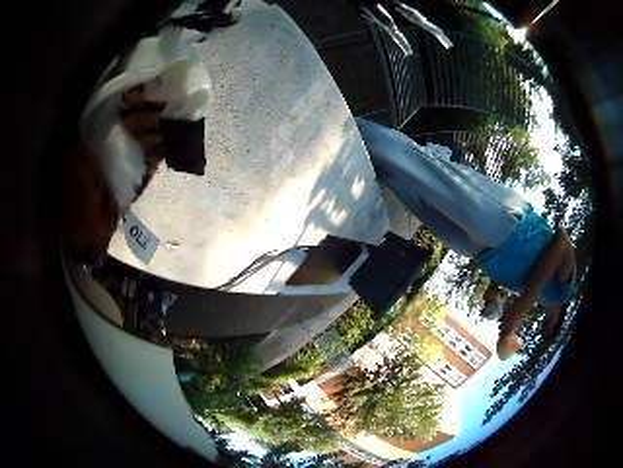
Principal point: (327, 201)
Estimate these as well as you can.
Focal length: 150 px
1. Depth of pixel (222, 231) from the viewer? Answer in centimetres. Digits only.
26.6
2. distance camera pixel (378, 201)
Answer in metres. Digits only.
0.617
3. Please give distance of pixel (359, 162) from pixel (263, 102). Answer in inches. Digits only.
12.1
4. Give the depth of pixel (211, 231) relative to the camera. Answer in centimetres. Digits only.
24.9
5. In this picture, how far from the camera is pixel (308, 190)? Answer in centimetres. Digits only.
35.4
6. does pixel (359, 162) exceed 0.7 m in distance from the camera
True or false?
False
